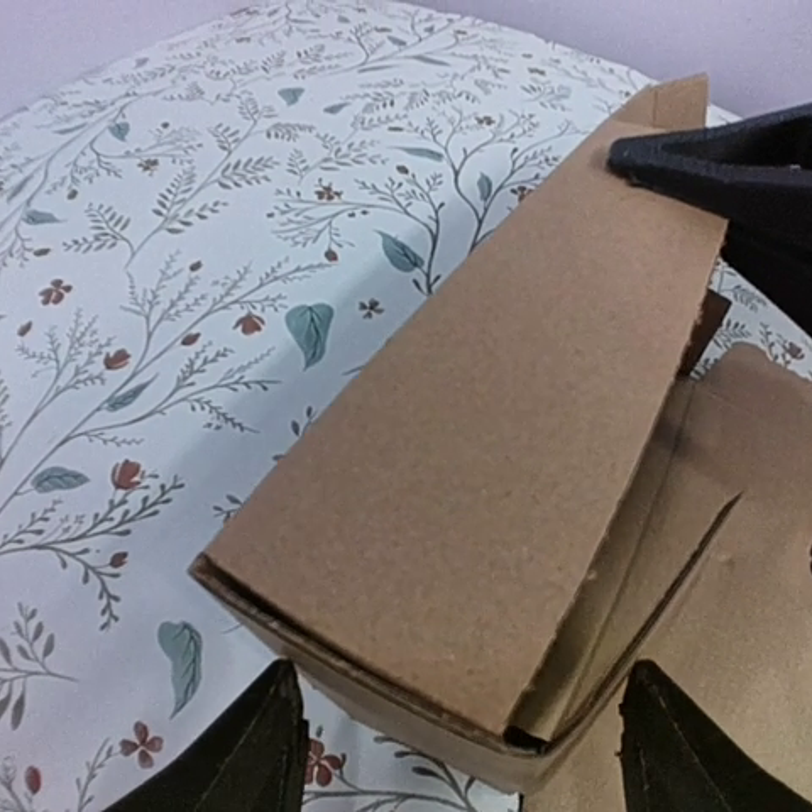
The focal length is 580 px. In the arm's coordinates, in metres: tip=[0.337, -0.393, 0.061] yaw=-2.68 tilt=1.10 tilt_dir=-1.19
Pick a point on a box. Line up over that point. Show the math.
Box: pixel (488, 499)
Spot straight below the gripper: (463, 694)
Offset right in the image ≈ -0.001 m
Offset up in the image ≈ 0.024 m
Image right, in the arm's axes = (cos(yaw), sin(yaw)) = (cos(-2.68), sin(-2.68)) = (-0.895, -0.445)
Image up, in the arm's axes = (-sin(yaw), cos(yaw)) = (0.445, -0.895)
Move = offset right · image right + offset up · image up = -0.001 · (-0.895, -0.445) + 0.024 · (0.445, -0.895) = (0.012, -0.021) m
Goal = tip + move = (0.337, -0.393) + (0.012, -0.021) = (0.349, -0.414) m
Distance to move = √(0.012² + (-0.021)²) = 0.024 m
Already lined up (within 0.02 m)? 0.024 ≥ 0.02, so no
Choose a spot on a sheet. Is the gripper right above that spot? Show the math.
Sheet: pixel (171, 254)
Spot straight below the gripper: (463, 694)
Offset right in the image ≈ -0.125 m
Offset up in the image ≈ 0.180 m
Image right, in the arm's axes = (cos(yaw), sin(yaw)) = (cos(-2.68), sin(-2.68)) = (-0.895, -0.445)
Image up, in the arm's axes = (-sin(yaw), cos(yaw)) = (0.445, -0.895)
Move = offset right · image right + offset up · image up = -0.125 · (-0.895, -0.445) + 0.180 · (0.445, -0.895) = (0.192, -0.105) m
Goal = tip + move = (0.337, -0.393) + (0.192, -0.105) = (0.529, -0.498) m
Distance to move = √(0.192² + (-0.105)²) = 0.219 m
Lined up (within 0.02 m)? 0.219 ≥ 0.02, so no
